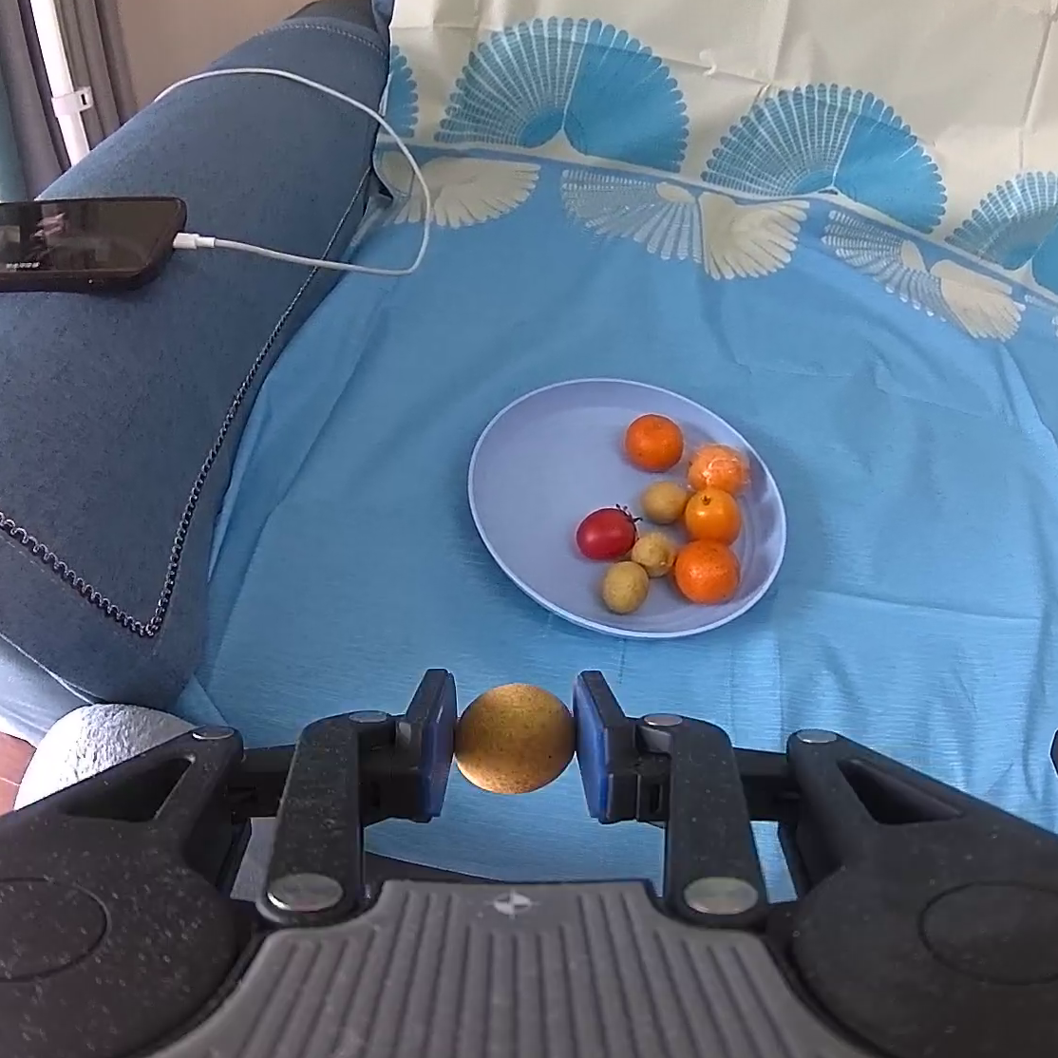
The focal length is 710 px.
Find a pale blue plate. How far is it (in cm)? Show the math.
Pixel: (550, 462)
Edge pixels: (468, 477), (784, 540)
Span in the image = sqrt((784 - 468)^2 + (540 - 477)^2) = 322 px
Physical span: about 19.9 cm
Depth = focal length * physical span / span in the image = 710 * 19.9 / 322 = 43.9 cm
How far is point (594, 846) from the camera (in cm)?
32.5
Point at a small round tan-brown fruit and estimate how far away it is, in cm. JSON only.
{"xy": [514, 741], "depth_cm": 13.8}
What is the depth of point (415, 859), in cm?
31.9
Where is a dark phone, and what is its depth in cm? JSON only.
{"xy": [60, 243], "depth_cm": 30.7}
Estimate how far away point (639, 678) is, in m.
0.38
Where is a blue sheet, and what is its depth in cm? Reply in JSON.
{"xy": [1010, 538], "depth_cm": 45.8}
